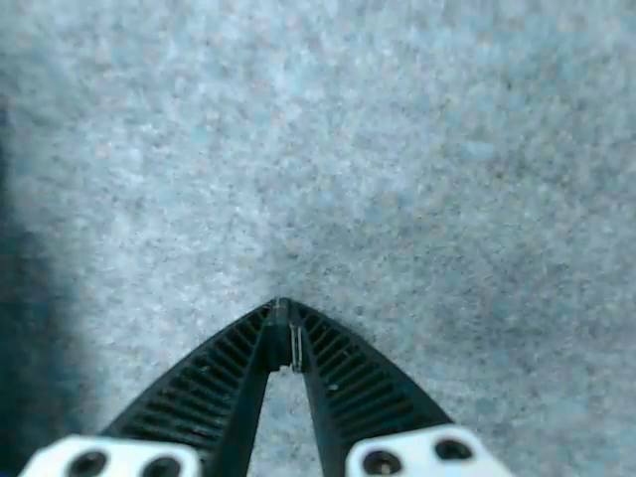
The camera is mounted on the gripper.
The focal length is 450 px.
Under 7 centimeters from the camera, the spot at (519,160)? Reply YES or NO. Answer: NO
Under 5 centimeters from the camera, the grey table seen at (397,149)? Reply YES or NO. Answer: NO
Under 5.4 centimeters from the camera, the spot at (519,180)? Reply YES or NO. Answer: NO
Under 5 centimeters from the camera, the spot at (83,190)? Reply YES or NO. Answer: NO
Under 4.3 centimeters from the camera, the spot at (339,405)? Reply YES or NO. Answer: NO
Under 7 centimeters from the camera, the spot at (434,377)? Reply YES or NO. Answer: NO
